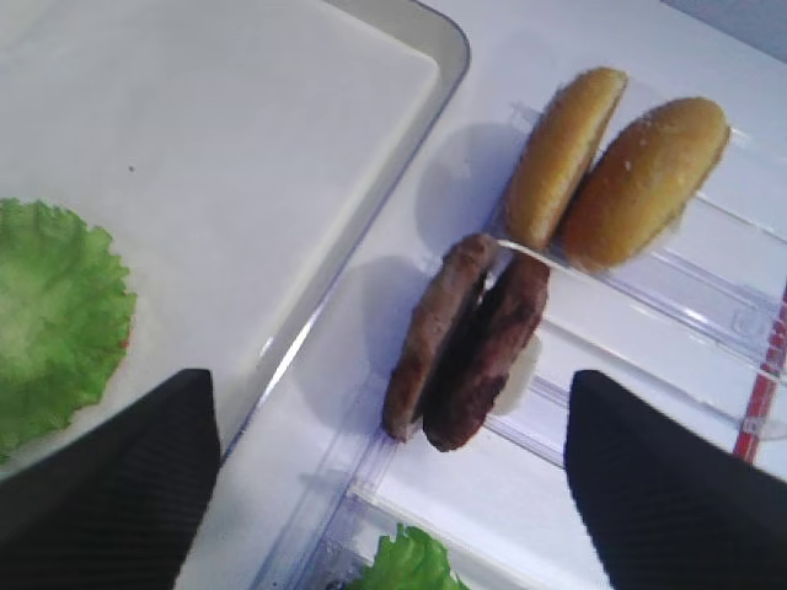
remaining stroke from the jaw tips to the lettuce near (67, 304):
14.1 centimetres.
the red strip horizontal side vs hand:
Right.
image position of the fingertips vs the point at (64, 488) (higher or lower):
Higher.
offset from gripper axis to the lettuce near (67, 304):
Left 14.5 centimetres / down 4.2 centimetres.
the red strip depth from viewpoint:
31.7 centimetres.
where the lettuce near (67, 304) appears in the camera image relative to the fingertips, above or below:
Above.
